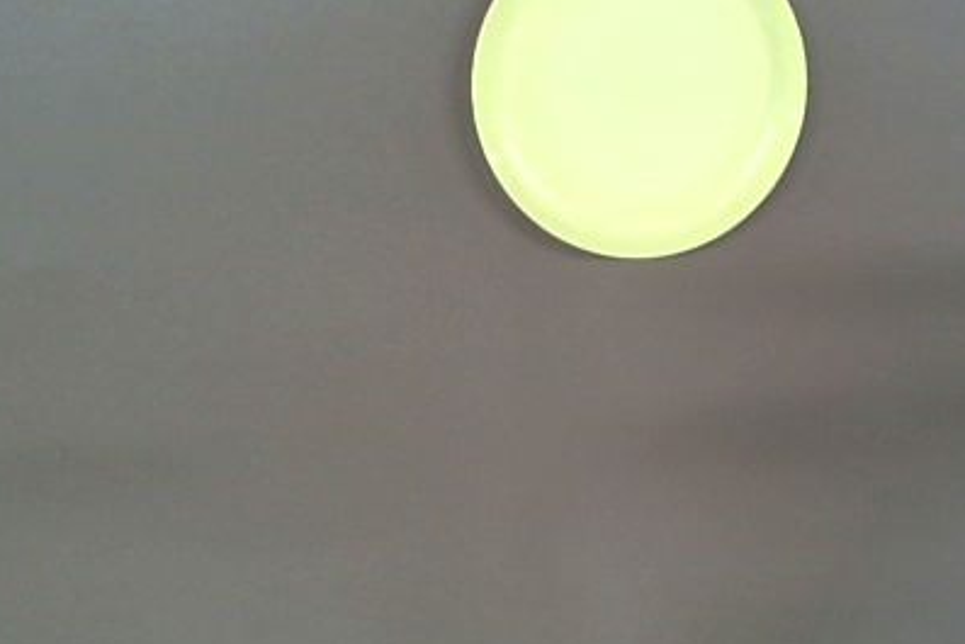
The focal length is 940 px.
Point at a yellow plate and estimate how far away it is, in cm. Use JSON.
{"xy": [640, 57], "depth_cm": 52.1}
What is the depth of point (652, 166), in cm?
53.8
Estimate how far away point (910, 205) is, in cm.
55.6
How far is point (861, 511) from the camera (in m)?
0.607
